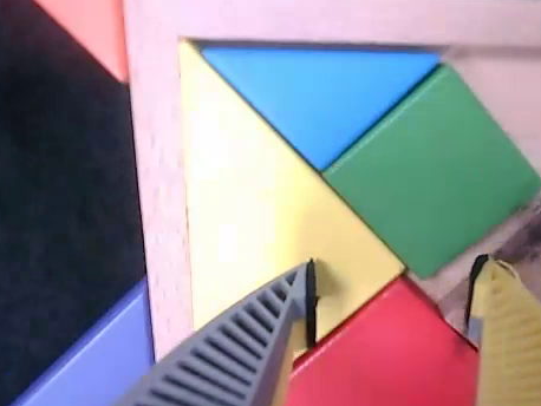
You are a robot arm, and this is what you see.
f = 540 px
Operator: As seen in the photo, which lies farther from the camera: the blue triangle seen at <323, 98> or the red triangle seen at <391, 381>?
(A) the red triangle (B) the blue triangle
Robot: A
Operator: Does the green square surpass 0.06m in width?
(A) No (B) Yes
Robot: A
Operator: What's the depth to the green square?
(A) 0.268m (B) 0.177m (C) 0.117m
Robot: C
